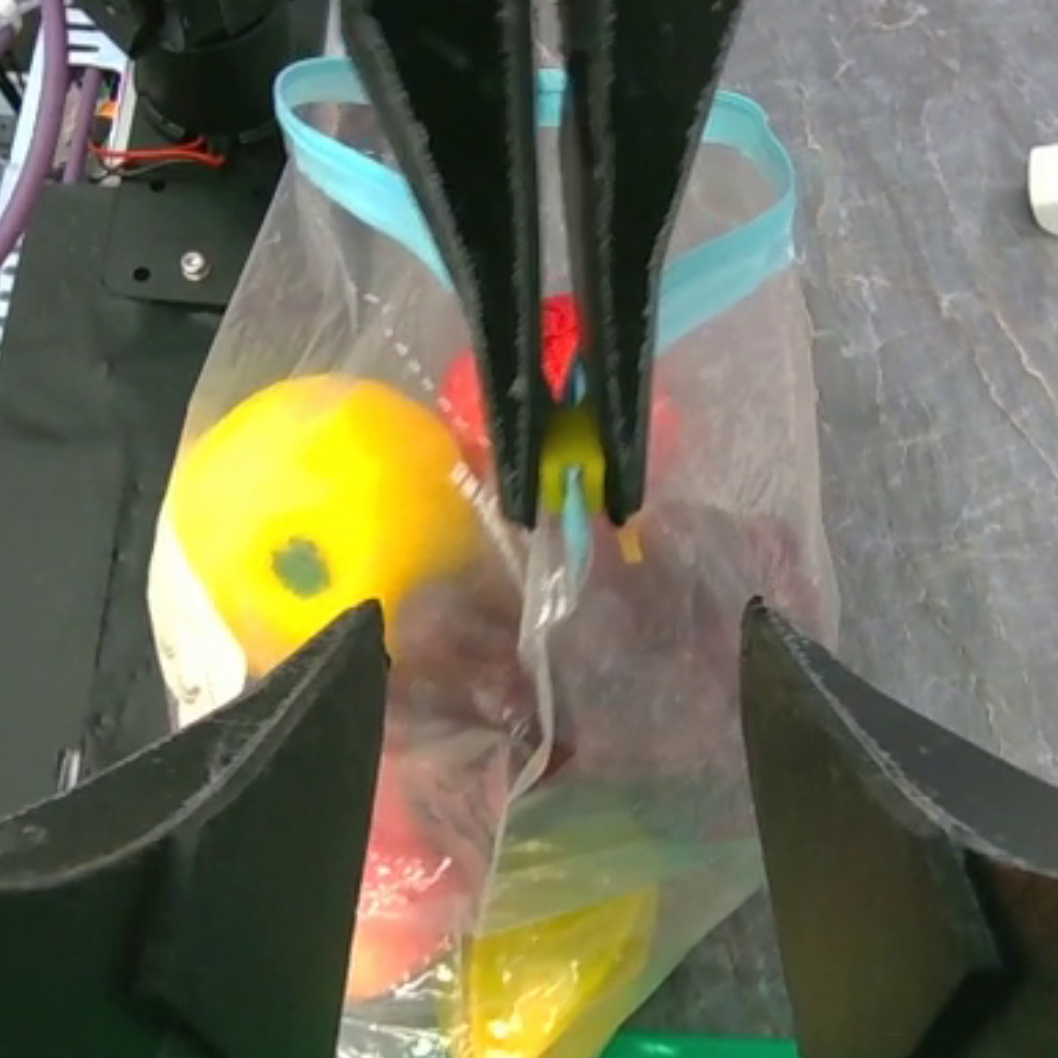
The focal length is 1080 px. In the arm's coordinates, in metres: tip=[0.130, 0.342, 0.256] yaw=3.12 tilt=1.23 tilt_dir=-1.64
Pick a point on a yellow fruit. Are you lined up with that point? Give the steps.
Yellow fruit: at (317, 504)
Going straight down, the gripper lands at: (563, 641)
Offset right in the image ≈ -0.045 m
Offset up in the image ≈ 0.048 m
Image right, in the arm's axes = (cos(yaw), sin(yaw)) = (cos(3.12), sin(3.12)) = (-1.000, 0.022)
Image up, in the arm's axes = (-sin(yaw), cos(yaw)) = (-0.022, -1.000)
Move = offset right · image right + offset up · image up = -0.045 · (-1.000, 0.022) + 0.048 · (-0.022, -1.000) = (0.044, -0.049) m
Target = tip + move = (0.130, 0.342) + (0.044, -0.049) = (0.174, 0.293) m
Distance to move = √(0.044² + (-0.049)²) = 0.066 m
Lined up (within 0.02 m)? 0.066 ≥ 0.02, so no
